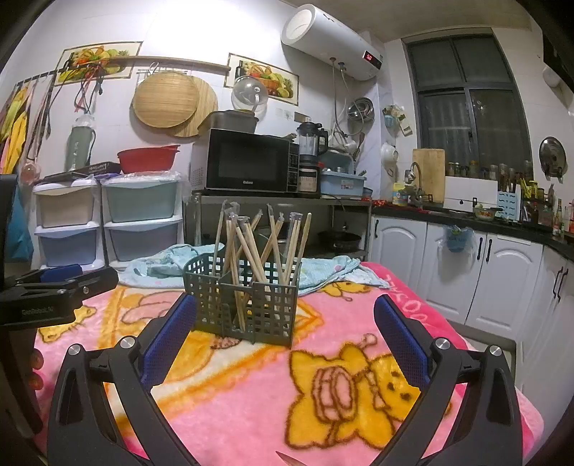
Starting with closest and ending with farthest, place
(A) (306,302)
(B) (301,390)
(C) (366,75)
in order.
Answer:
(B) (301,390) → (A) (306,302) → (C) (366,75)

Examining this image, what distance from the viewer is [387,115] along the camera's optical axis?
62.30 inches

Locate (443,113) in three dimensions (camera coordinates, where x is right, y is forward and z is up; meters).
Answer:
(1.504, 1.433, 1.156)

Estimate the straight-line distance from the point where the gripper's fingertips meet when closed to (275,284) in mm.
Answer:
164

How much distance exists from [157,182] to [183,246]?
10.31 inches

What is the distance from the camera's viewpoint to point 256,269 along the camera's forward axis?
1.034 ft

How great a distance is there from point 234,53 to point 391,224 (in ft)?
5.146

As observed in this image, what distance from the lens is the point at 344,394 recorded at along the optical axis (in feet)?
0.680

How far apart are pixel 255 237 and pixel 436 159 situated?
1.819 metres

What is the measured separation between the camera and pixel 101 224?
0.651m

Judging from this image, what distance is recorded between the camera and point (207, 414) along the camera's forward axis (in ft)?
0.549

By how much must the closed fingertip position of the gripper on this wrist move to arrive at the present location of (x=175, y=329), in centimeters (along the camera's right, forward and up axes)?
(-5.0, -4.6, -0.6)

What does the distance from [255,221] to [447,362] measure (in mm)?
319

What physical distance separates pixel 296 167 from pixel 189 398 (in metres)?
1.041

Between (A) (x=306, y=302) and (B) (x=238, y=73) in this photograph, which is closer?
(A) (x=306, y=302)

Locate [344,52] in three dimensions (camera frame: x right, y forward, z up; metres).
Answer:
(0.452, 1.190, 1.389)

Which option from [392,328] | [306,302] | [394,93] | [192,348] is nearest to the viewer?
[392,328]

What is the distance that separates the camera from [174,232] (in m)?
0.828

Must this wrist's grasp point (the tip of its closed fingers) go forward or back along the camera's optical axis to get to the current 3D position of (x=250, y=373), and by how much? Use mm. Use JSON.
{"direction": "forward", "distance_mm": 115}

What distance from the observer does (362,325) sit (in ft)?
1.170

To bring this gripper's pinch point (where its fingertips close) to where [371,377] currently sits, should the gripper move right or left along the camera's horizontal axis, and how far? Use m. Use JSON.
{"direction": "right", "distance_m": 0.113}

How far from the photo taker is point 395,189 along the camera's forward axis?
1760 millimetres

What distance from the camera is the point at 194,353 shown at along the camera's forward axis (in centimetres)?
26.9

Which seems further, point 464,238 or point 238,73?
point 238,73

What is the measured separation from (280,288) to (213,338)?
0.143 meters

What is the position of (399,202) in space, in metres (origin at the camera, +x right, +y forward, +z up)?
(0.997, 1.717, 0.289)

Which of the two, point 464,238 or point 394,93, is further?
point 394,93
